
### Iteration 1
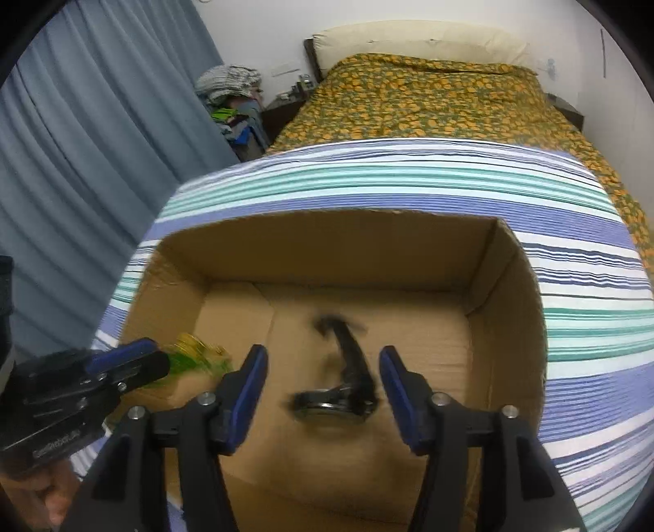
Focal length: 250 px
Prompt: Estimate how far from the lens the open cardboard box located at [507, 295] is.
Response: Depth: 11.5 centimeters.


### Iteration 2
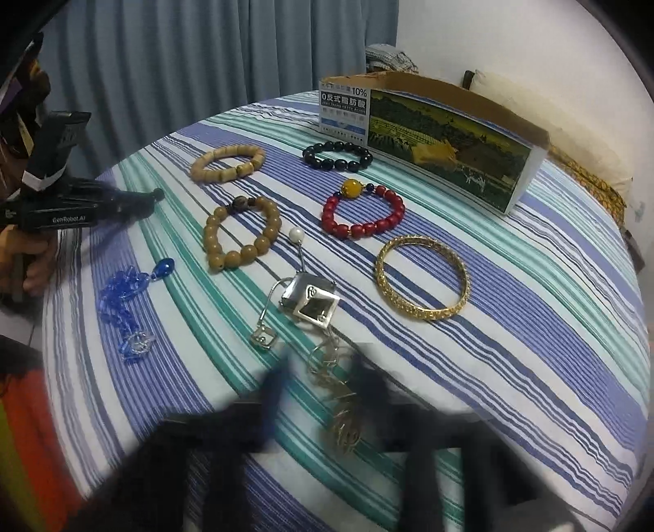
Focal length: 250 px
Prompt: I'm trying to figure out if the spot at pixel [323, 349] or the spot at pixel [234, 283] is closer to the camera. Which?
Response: That's the spot at pixel [323, 349].

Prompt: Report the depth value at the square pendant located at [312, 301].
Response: 13.7 centimeters.

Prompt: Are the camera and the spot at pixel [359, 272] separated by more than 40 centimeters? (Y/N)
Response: N


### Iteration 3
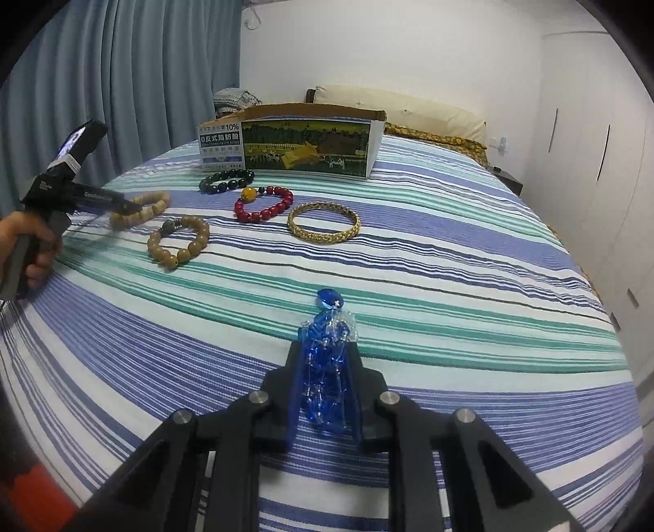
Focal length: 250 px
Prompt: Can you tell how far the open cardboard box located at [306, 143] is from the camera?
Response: Maybe 30.5 centimeters.

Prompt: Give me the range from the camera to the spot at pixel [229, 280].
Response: About 16.4 centimeters.

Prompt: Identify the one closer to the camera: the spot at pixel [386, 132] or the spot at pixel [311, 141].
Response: The spot at pixel [311, 141], by the look of it.

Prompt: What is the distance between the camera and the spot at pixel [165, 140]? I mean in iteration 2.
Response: 35.8 centimeters or so.


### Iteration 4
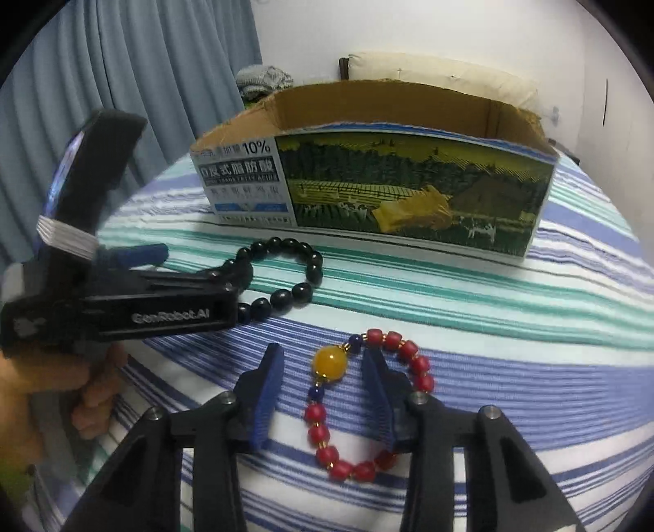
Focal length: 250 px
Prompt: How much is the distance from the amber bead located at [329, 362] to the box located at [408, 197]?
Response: Estimated: 11.0 centimeters.

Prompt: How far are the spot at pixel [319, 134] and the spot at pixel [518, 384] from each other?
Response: Straight line: 18.1 centimeters.

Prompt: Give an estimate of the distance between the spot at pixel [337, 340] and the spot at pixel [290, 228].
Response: Roughly 10.7 centimeters.

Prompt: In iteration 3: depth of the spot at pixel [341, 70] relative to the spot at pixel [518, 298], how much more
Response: It's 157.5 centimeters deeper.

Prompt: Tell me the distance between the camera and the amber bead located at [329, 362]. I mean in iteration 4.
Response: 11.2 centimeters, roughly.

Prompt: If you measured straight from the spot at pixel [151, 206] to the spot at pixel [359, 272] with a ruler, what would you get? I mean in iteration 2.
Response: The distance is about 21.8 centimeters.

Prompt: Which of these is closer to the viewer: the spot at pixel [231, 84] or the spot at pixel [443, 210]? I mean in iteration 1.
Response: The spot at pixel [443, 210] is nearer the lens.

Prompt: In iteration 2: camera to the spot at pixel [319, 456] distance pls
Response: Roughly 9.3 centimeters from the viewpoint.

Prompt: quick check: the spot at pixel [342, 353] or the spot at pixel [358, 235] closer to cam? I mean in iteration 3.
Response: It's the spot at pixel [342, 353].

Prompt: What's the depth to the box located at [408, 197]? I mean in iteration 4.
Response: The depth is 14.6 centimeters.

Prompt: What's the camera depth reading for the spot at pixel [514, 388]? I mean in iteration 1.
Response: Somewhere near 9.2 centimeters.

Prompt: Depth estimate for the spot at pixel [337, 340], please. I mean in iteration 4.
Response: 13.3 centimeters from the camera.

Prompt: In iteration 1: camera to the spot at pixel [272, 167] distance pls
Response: 39.6 centimeters or so.

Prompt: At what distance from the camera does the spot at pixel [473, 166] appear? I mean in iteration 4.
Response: 11.4 centimeters or so.

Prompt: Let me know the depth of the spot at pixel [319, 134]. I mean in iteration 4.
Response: Somewhere near 13.1 centimeters.

